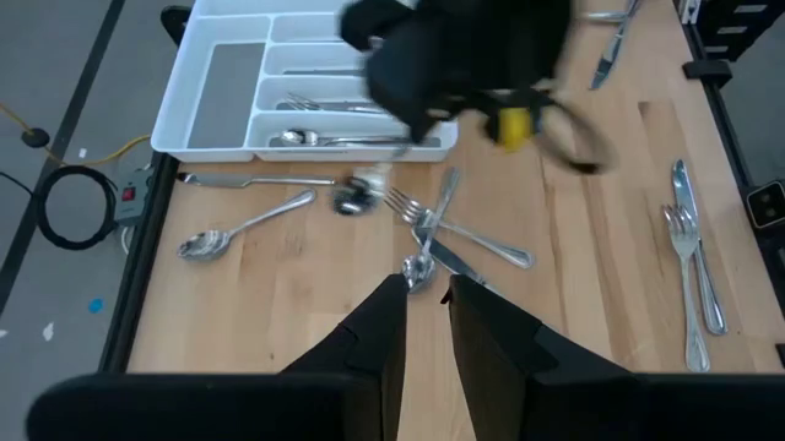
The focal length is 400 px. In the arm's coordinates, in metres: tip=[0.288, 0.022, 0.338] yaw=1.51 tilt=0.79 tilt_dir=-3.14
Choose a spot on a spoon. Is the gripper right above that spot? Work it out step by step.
Spoon: at (418, 270)
Going straight down, the gripper lands at: (429, 380)
Error right in the image ≈ -0.008 m
Error up in the image ≈ 0.118 m
Image right, in the arm's axes = (cos(yaw), sin(yaw)) = (cos(1.51), sin(1.51)) = (0.061, 0.998)
Image up, in the arm's axes = (-sin(yaw), cos(yaw)) = (-0.998, 0.061)
Move = error right × image right + error up × image up = -0.008 × (0.061, 0.998) + 0.118 × (-0.998, 0.061) = (-0.118, -0.001) m
Goal = tip + move = (0.288, 0.022) + (-0.118, -0.001) = (0.170, 0.021) m
Length of the move = √((-0.118)² + (-0.001)²) = 0.118 m
Lined up (within 0.02 m)? 0.118 ≥ 0.02, so no
